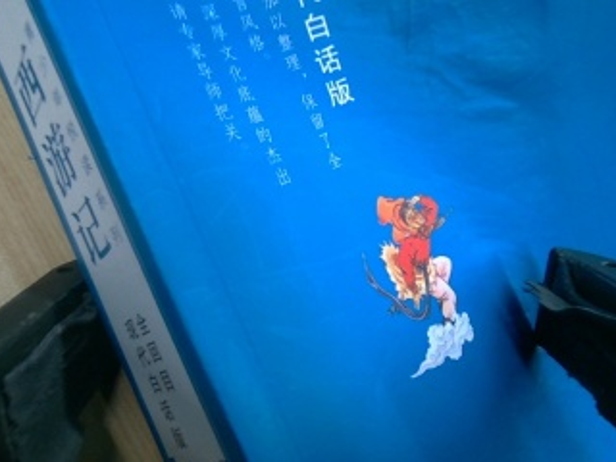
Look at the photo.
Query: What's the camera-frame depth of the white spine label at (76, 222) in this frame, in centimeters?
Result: 6.2
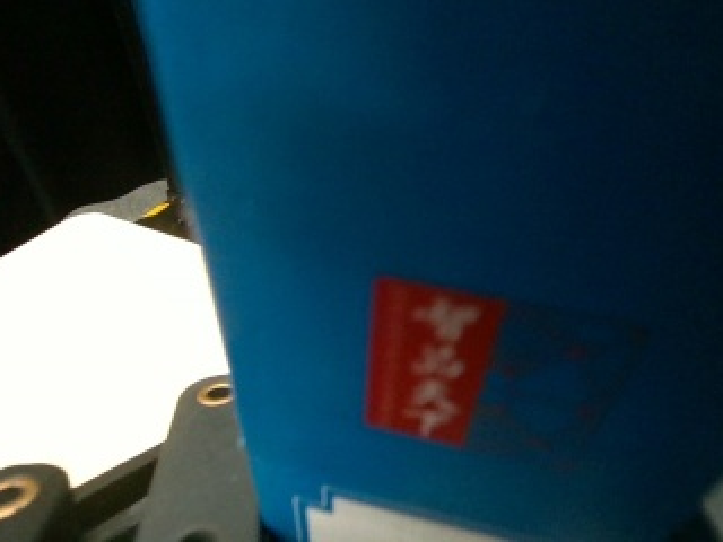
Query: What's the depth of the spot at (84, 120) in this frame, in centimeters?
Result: 147.6
